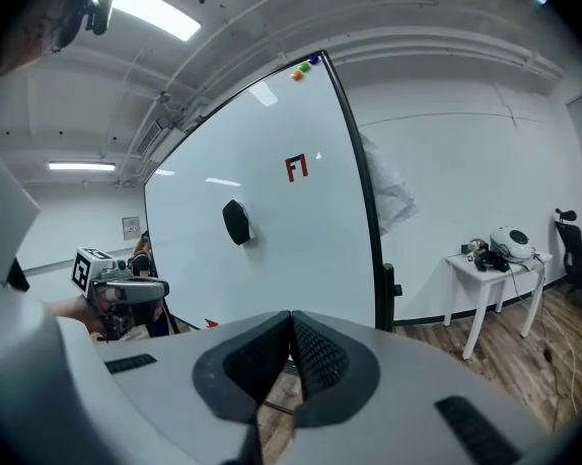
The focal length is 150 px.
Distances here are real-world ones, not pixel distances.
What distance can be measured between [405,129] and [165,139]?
3114mm

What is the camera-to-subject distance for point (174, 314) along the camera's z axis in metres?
0.727

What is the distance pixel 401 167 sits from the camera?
123.8 cm

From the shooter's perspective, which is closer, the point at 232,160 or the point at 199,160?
the point at 232,160

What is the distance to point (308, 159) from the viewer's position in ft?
1.080

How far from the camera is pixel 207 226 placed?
1.602ft

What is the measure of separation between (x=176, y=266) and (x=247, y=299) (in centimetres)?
45.2

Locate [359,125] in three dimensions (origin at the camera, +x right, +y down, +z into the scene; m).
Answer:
(0.718, -1.134, 1.353)

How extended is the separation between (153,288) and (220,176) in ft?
1.210

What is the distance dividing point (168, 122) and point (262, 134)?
2568mm

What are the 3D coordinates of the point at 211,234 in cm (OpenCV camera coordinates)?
(-27.0, 0.6, 48.3)

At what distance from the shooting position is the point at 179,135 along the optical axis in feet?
5.818

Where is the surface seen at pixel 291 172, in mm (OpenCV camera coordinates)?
(1, -142, 349)

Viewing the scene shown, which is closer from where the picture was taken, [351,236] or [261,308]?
[351,236]

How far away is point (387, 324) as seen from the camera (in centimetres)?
27.7

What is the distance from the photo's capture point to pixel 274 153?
0.360 metres

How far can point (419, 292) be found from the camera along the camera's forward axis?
3.962ft

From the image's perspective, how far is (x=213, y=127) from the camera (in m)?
0.441

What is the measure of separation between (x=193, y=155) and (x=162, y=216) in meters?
0.378

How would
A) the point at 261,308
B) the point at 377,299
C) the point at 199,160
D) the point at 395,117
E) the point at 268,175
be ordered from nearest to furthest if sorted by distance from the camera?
1. the point at 377,299
2. the point at 268,175
3. the point at 261,308
4. the point at 199,160
5. the point at 395,117

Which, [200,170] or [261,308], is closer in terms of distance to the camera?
[261,308]

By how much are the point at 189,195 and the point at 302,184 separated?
0.461 m

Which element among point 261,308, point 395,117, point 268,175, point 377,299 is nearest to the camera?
point 377,299
